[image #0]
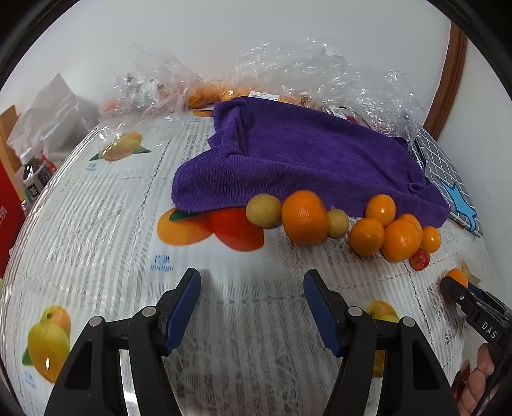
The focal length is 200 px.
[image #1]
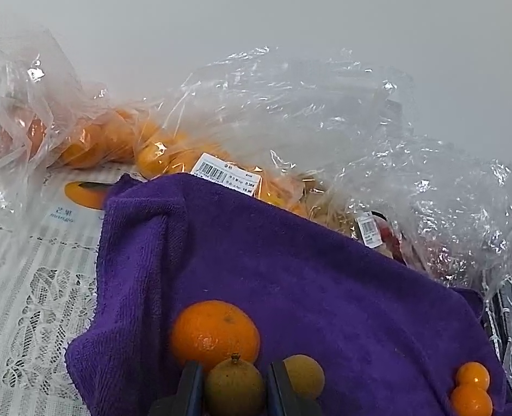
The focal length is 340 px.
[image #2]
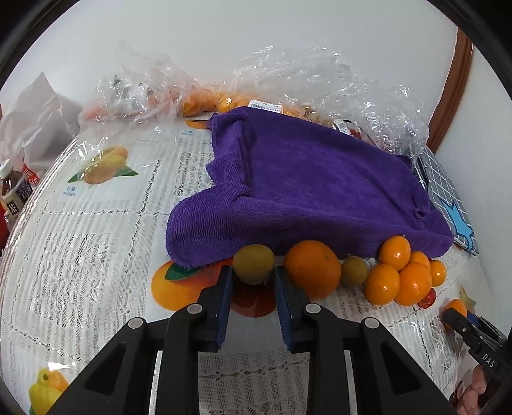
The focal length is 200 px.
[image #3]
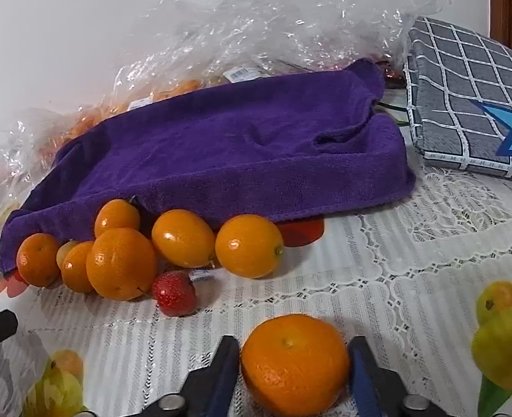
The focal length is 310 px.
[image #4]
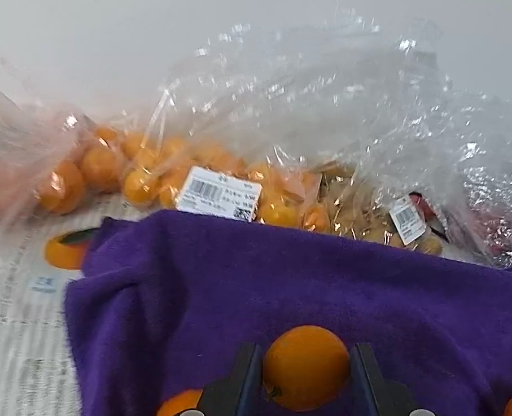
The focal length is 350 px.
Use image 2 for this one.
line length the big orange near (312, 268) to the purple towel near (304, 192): 107 mm.
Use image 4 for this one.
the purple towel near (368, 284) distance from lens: 232 mm.
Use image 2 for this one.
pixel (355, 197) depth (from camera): 220 mm.
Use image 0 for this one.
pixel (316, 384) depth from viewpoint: 84 mm.
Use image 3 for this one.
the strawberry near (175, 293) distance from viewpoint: 142 mm.
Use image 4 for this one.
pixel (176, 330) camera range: 181 mm.
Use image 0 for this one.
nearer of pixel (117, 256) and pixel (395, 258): Pixel (117, 256).
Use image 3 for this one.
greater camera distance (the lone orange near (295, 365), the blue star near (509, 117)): The blue star.
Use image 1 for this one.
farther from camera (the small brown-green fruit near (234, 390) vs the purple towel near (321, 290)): The purple towel.
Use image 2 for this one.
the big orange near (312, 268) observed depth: 115 mm.
